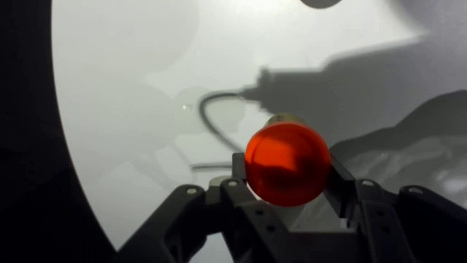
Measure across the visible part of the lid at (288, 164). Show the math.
Real span ≈ 5.0 cm
Endpoints: (284, 120), (292, 206)
Span in the image = √((292 - 284)² + (206 - 120)²) = 86 px
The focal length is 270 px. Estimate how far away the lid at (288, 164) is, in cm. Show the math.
Distance from the camera = focal length × real span / span in the image = 270 × 5.0 / 86 = 15.7 cm
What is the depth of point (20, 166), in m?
1.156
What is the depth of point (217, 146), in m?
0.328
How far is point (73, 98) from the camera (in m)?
0.341
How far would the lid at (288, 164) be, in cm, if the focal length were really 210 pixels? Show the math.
Distance from the camera = focal length × real span / span in the image = 210 × 5.0 / 86 = 12.2 cm
